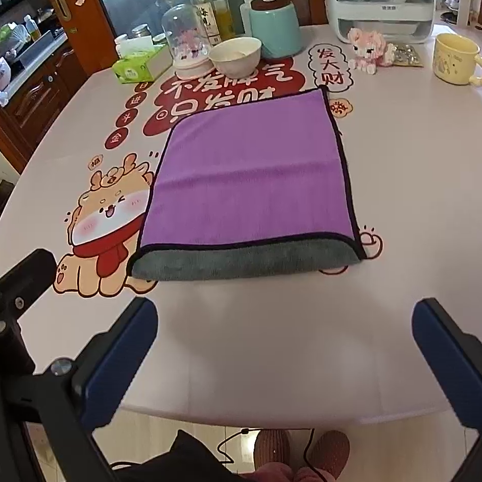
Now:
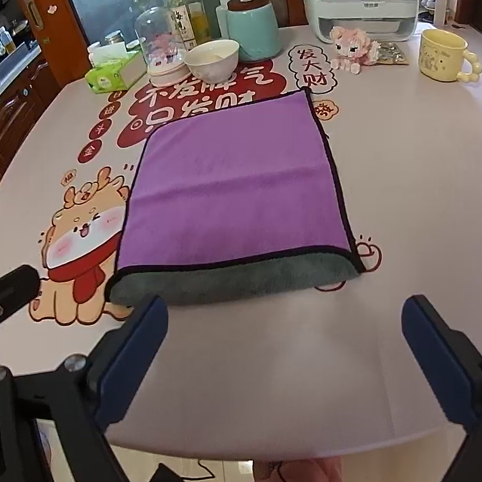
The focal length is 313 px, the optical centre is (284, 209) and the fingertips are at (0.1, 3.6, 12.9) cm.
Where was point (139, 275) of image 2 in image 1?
[159, 252]
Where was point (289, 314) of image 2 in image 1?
[295, 293]
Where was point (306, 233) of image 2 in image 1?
[314, 221]
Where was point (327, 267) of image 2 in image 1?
[331, 252]
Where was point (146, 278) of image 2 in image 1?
[166, 255]
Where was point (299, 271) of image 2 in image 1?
[306, 255]
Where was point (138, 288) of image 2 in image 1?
[157, 265]
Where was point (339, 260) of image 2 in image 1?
[342, 246]
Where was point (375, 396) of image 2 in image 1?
[368, 376]
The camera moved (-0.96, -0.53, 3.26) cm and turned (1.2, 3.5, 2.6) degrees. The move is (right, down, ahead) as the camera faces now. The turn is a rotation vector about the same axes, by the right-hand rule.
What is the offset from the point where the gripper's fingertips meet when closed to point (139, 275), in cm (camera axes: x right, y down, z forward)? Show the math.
Same point in image 1: (159, 252)
Lens distortion: too large to triangulate
Depth by eye ≈ 31.7 cm
Right of the camera ≈ -16.3 cm
Down from the camera ≈ 7.4 cm
From the fingertips = (right, down, depth) − fingertips = (-16.3, 7.4, 31.7) − (0.1, 3.6, 12.9) = (-16.4, 3.8, 18.8) cm
Between the fingers? no
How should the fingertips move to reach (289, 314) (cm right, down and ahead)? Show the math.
Same point in image 1: (295, 293)
Lens distortion: too large to triangulate
Depth by eye ≈ 30.2 cm
Right of the camera ≈ 0.5 cm
Down from the camera ≈ 10.5 cm
From the fingertips = (right, down, depth) − fingertips = (0.5, 10.5, 30.2) − (0.1, 3.6, 12.9) = (0.4, 6.9, 17.3) cm
Between the fingers? no
